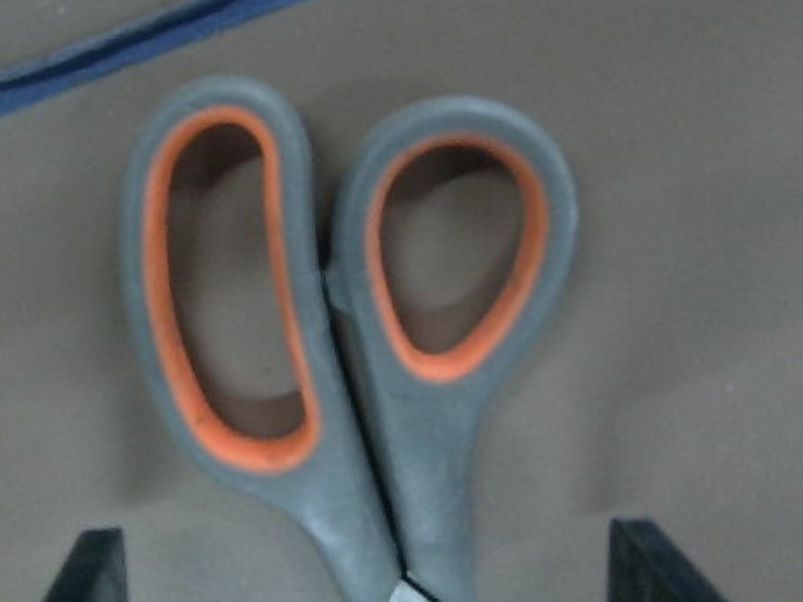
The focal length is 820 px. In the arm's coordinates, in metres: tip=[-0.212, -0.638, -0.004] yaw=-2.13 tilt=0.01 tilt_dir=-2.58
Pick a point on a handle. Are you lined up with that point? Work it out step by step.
Handle: pixel (310, 470)
Where the gripper would land: (362, 547)
Error right in the picture ≈ -0.010 m
Error up in the picture ≈ 0.021 m
Picture right, in the arm's axes = (cos(yaw), sin(yaw)) = (cos(-2.13), sin(-2.13)) = (-0.531, -0.848)
Picture up, in the arm's axes = (-sin(yaw), cos(yaw)) = (0.848, -0.531)
Move = error right × picture right + error up × picture up = -0.010 × (-0.531, -0.848) + 0.021 × (0.848, -0.531) = (0.023, -0.003) m
Goal = tip + move = (-0.212, -0.638) + (0.023, -0.003) = (-0.189, -0.641) m
Distance to move = √(0.023² + (-0.003)²) = 0.023 m
Lined up (within 0.02 m)? 0.023 ≥ 0.02, so no
